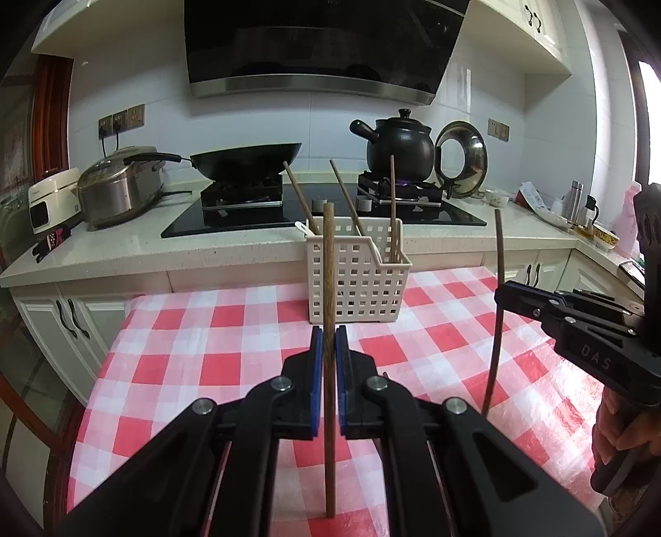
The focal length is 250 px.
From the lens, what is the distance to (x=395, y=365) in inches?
12.54

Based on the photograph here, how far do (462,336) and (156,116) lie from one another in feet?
3.87

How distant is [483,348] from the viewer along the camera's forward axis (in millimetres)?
337

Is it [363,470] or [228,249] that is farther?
[228,249]

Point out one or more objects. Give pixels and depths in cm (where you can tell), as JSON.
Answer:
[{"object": "white lattice basket", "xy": [364, 285], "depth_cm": 35.9}, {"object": "steel cooker", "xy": [117, 187], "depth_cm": 49.3}, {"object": "brown wooden chopstick", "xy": [328, 264]}, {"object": "standing lid", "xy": [460, 155], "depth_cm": 81.7}, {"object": "black wok", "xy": [247, 159], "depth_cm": 51.8}, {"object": "black clay pot", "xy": [398, 142], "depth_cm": 61.3}]

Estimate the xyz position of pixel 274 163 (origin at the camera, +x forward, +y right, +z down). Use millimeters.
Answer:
(568, -134, -263)

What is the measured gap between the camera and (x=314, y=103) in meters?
0.81

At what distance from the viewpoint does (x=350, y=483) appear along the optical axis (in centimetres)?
18.1

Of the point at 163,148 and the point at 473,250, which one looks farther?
the point at 163,148

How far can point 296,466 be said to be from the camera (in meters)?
0.20

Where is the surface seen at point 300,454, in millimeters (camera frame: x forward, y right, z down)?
(208, -29, 184)

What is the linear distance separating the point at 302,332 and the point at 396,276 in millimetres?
162

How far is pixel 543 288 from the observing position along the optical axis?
0.75 metres

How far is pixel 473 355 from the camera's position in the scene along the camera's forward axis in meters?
0.33

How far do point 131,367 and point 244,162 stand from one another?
47.7cm

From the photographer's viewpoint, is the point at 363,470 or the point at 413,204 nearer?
the point at 363,470

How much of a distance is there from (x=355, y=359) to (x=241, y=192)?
0.59 meters

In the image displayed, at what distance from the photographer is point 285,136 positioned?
0.86 meters
